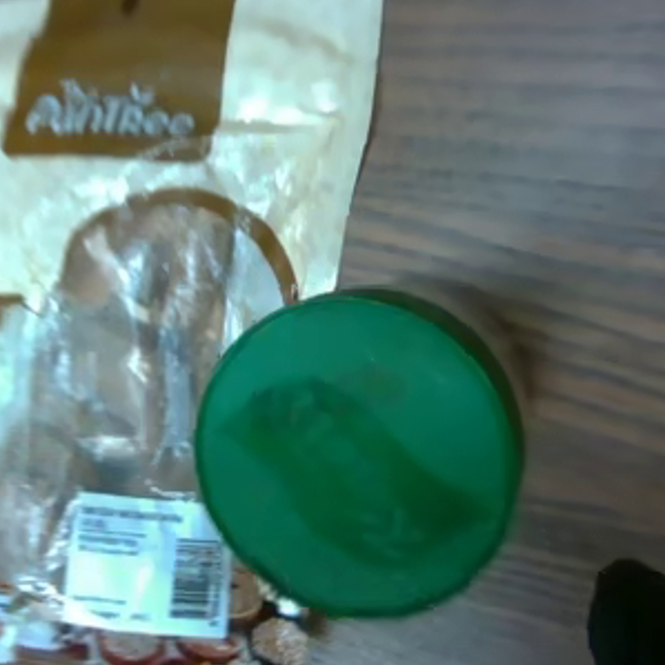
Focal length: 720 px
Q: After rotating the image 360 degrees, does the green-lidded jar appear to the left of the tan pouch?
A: no
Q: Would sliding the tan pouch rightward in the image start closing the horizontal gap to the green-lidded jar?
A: yes
